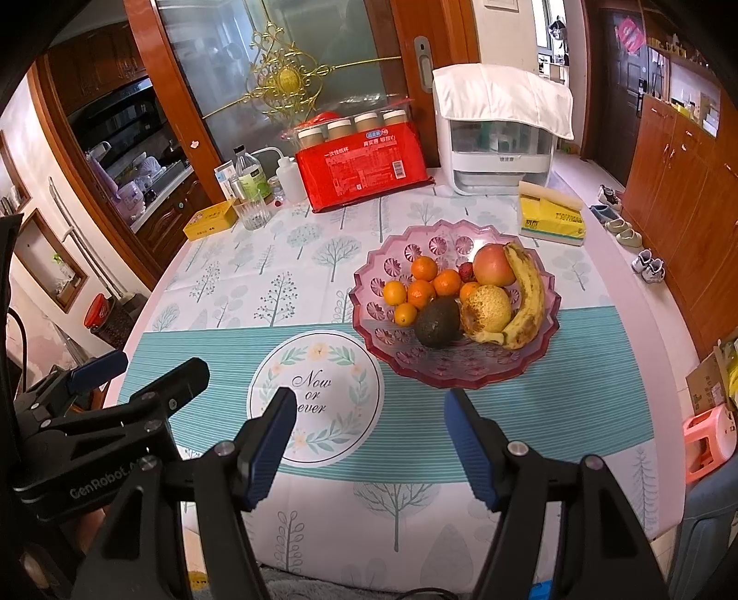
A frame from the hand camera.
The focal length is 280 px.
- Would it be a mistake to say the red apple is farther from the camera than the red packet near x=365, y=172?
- yes
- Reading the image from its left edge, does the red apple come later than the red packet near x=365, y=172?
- yes
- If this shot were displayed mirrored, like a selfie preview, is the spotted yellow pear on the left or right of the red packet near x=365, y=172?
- left
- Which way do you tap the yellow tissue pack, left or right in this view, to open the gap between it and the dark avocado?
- right
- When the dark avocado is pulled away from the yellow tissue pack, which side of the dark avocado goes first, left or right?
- left
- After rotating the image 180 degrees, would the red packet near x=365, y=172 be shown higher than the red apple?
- no
